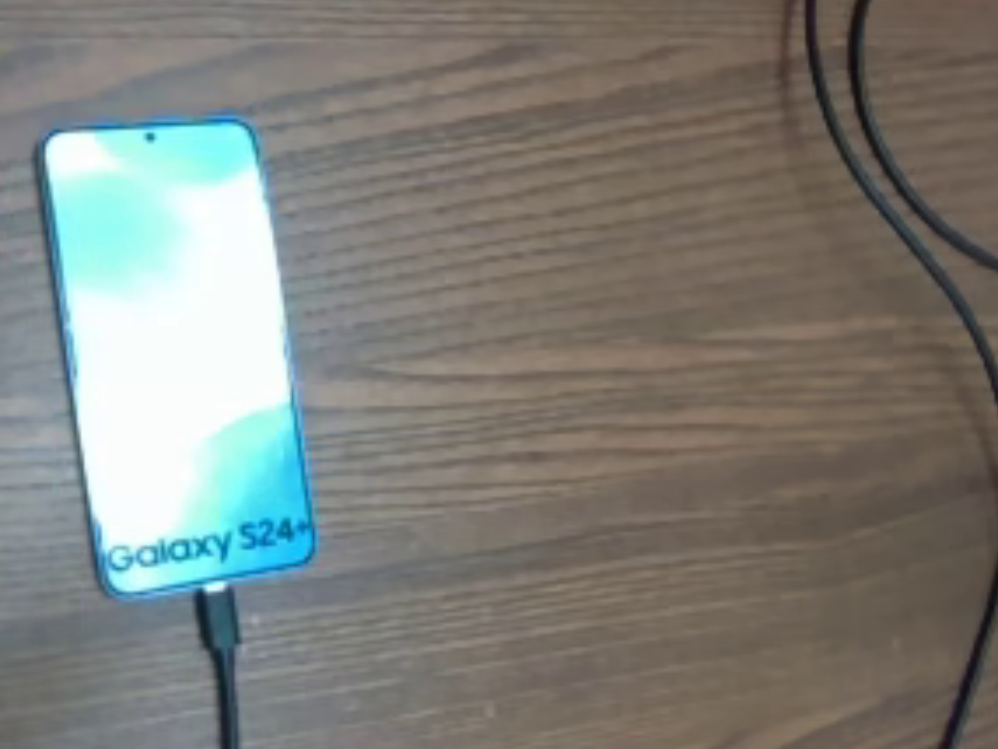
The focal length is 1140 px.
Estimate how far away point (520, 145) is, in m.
0.440
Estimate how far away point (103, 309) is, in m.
0.378
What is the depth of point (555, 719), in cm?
43.5
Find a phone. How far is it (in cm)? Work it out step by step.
Pixel: (159, 194)
Opposite edges: (145, 125), (210, 583)
Span in pixels = √((210 - 145)² + (583 - 125)²) = 463 px
Physical span ≈ 15.6 cm
Distance = focal length × physical span / span in pixels = 1140 × 15.6 / 463 = 38.4 cm
